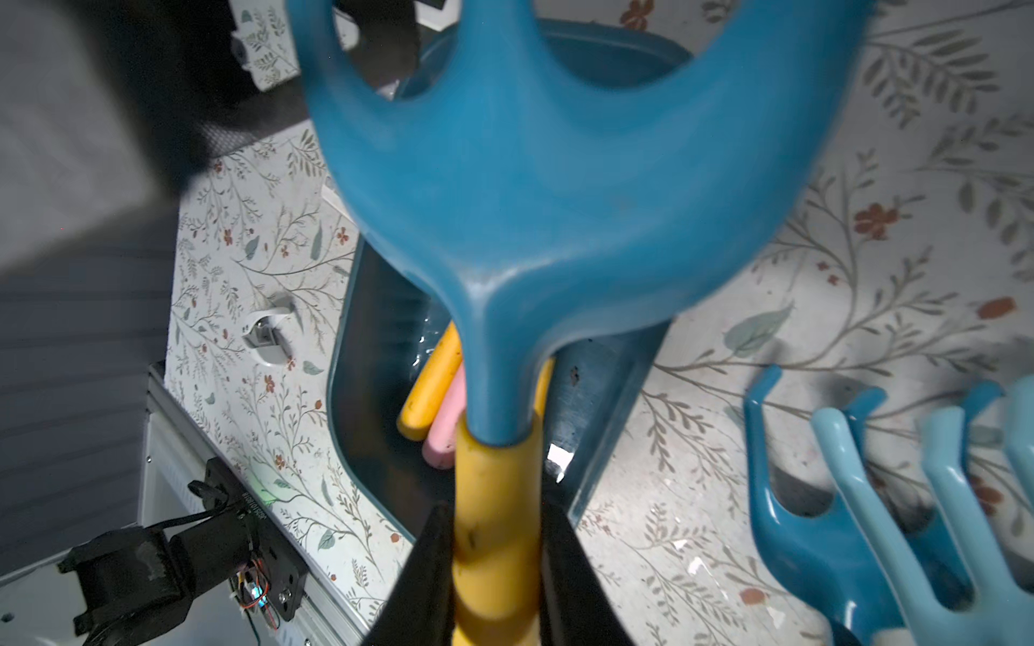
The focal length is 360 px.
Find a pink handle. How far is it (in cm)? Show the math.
Location: (439, 445)
Edge pixels: (435, 468), (454, 375)
Apparent size = √((454 − 435)² + (468 − 375)²) = 95 px
True size ≈ 5.9 cm
Depth = focal length × true size ÷ apparent size = 360 × 5.9 ÷ 95 = 22.4 cm
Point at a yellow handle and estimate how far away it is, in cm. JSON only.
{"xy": [425, 398], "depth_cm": 23.4}
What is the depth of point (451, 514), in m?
0.087
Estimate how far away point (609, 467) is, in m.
0.211
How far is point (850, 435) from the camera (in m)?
0.149
